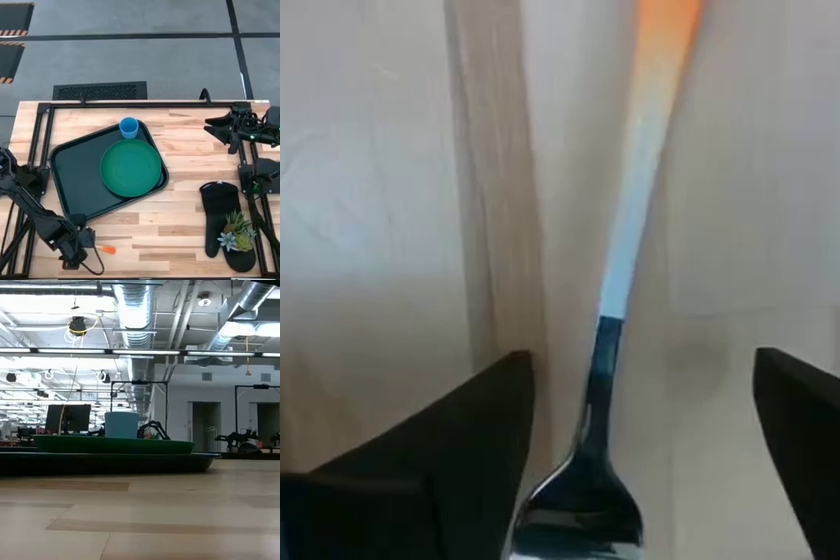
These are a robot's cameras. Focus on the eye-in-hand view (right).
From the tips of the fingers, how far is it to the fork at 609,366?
0.3 inches
